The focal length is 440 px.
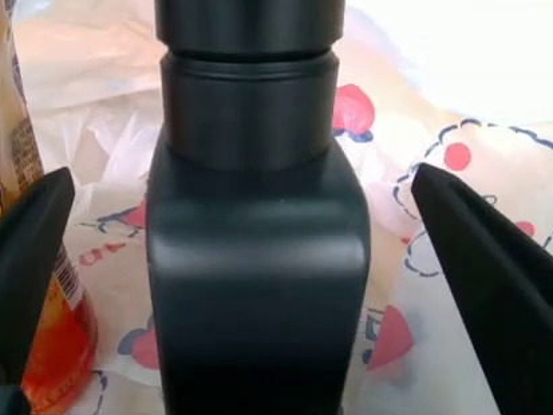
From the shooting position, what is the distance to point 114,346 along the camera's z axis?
167 mm

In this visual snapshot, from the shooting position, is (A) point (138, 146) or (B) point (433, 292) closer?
(B) point (433, 292)

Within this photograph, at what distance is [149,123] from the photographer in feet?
0.872

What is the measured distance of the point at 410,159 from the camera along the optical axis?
0.203 m

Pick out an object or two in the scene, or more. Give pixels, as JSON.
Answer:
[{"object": "printed bag", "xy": [484, 186]}]

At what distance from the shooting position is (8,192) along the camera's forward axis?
10.2 centimetres

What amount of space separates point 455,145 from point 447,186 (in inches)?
2.93

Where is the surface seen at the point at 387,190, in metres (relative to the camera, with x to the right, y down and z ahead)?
(0.049, -0.008, 0.208)

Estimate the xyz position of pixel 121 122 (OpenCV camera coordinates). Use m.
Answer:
(-0.097, -0.053, 0.265)

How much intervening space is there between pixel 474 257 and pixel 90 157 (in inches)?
9.03

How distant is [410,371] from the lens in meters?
0.135

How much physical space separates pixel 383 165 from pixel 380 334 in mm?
85

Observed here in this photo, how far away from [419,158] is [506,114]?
0.038m

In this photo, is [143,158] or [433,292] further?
[143,158]

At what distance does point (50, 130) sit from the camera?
258mm

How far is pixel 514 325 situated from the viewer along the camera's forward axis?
0.089 m

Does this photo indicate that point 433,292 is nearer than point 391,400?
No

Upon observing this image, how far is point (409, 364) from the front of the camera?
13.7cm
